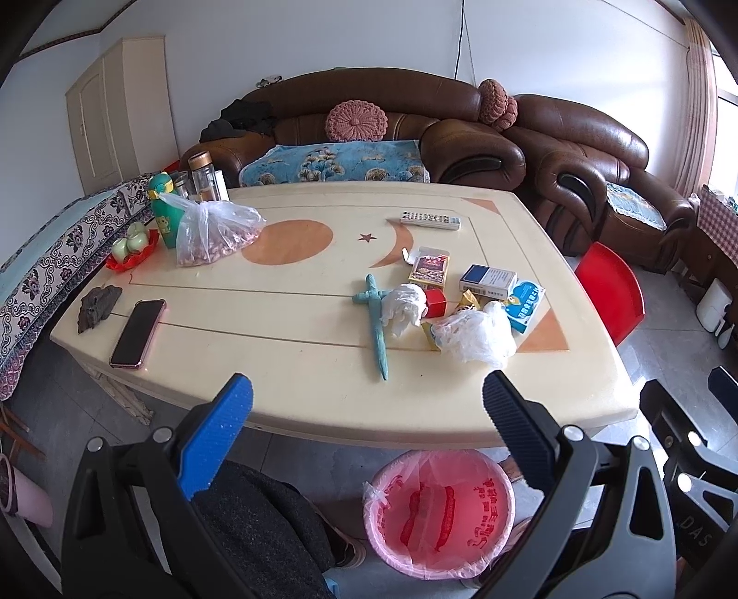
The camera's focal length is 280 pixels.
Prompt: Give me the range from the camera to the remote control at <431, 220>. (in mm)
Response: Roughly 630 mm

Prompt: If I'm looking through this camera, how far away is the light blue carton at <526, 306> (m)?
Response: Roughly 0.404 m

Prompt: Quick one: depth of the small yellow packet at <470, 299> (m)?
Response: Roughly 0.421 m

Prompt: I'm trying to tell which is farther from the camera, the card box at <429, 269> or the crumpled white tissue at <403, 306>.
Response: The card box

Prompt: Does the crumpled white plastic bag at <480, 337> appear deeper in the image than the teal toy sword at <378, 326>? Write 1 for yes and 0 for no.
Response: 0

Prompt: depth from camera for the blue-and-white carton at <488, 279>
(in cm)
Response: Roughly 44.2 cm

